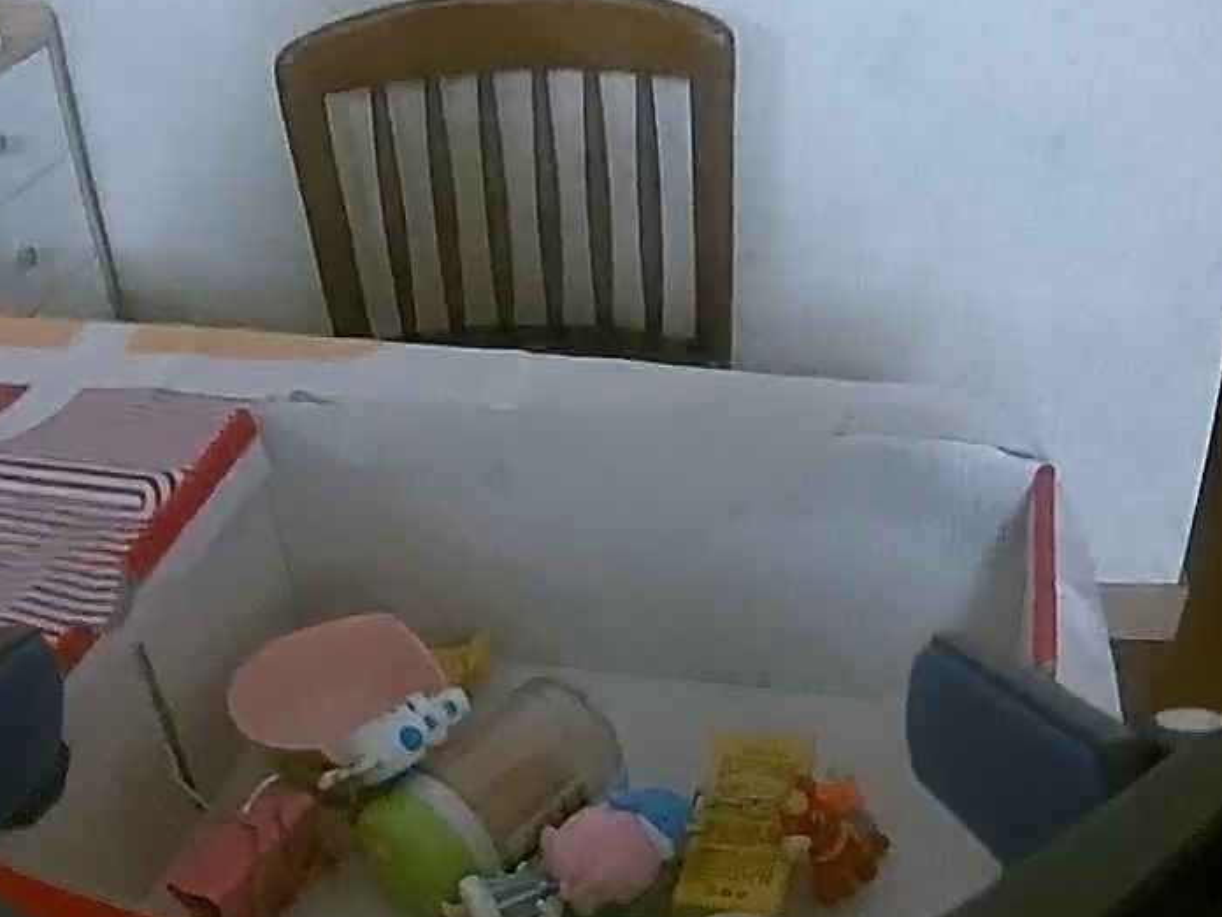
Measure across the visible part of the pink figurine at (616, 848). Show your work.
True size ≈ 3.2 cm
Opposite edges: (555, 883), (654, 828)
Apparent size = √((654 - 555)² + (883 - 828)²) = 113 px
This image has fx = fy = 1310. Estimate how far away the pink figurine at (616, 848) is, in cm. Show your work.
Depth = focal length × true size / apparent size = 1310 × 3.2 / 113 = 37.1 cm
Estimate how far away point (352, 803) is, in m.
0.387
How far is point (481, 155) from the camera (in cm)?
133.3
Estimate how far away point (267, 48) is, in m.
1.361
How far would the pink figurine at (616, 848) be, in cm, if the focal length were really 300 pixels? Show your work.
Depth = focal length × true size / apparent size = 300 × 3.2 / 113 = 8.5 cm
